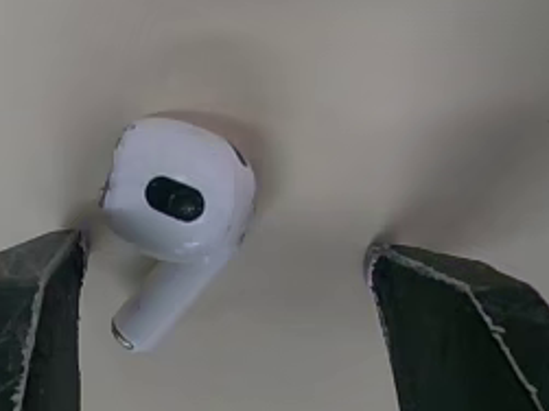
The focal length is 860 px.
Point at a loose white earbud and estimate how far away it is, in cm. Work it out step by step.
Pixel: (178, 202)
Endpoints: (108, 220), (231, 257)
Apparent size = sqrt((231 - 108)^2 + (257 - 220)^2) = 128 px
Physical size: about 1.5 cm
Distance from the camera = focal length * physical size / apparent size = 860 * 1.5 / 128 = 10.1 cm
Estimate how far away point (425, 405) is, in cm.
9.0
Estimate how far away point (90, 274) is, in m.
0.114
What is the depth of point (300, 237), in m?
0.107
